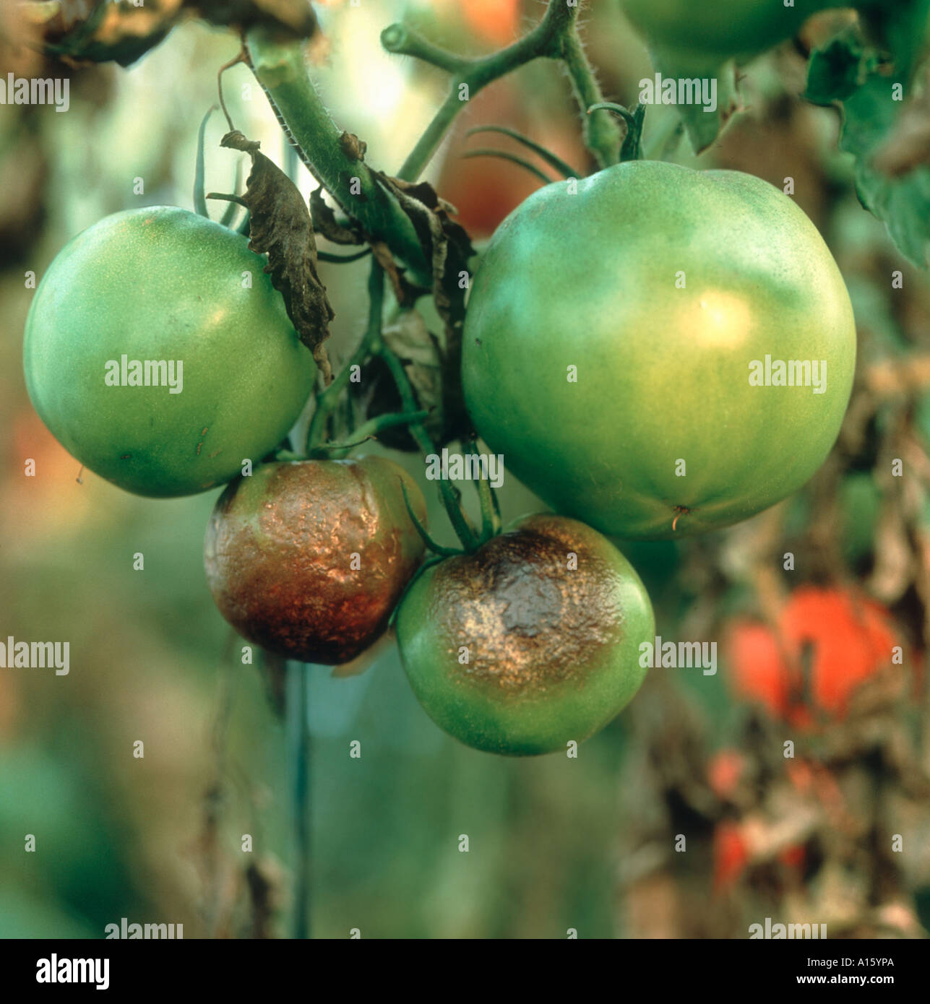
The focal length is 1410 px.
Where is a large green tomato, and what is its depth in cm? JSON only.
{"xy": [658, 347], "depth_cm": 27.2}
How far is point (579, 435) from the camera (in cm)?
28.1
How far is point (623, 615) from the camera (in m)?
0.294
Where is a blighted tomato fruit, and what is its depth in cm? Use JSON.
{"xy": [527, 638], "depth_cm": 28.9}
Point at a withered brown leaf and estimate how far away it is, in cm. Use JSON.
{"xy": [286, 247], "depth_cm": 28.2}
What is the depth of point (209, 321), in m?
0.284
